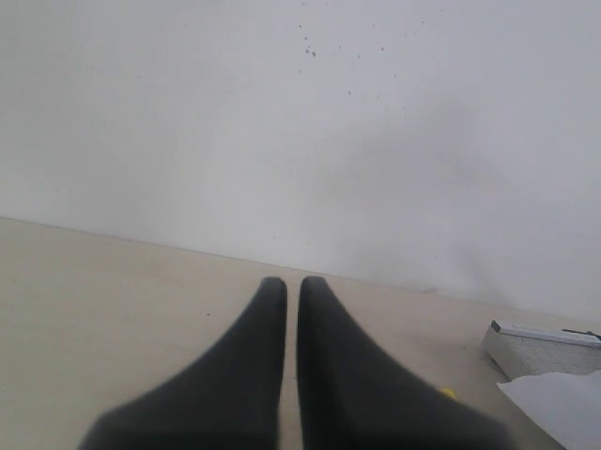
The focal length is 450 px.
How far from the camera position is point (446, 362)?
0.569 m

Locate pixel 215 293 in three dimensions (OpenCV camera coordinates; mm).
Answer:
(-103, 117, 595)

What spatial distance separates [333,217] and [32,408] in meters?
0.450

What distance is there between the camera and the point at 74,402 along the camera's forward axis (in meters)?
0.384

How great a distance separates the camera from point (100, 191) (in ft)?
2.189

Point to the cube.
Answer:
[452, 395]

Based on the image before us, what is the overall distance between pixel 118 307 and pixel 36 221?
0.252m

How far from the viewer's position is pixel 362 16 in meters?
0.607

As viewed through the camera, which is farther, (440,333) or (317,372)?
(440,333)

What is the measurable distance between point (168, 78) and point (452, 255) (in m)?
0.512

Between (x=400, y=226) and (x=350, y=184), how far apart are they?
0.360 ft

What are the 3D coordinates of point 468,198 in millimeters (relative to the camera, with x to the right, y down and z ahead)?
(270, -10, 704)

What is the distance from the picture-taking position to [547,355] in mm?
571

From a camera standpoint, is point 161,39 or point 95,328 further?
point 161,39

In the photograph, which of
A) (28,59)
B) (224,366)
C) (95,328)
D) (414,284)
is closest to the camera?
(224,366)

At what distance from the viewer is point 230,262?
69.1 cm

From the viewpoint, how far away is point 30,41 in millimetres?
595

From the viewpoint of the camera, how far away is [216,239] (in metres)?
0.699
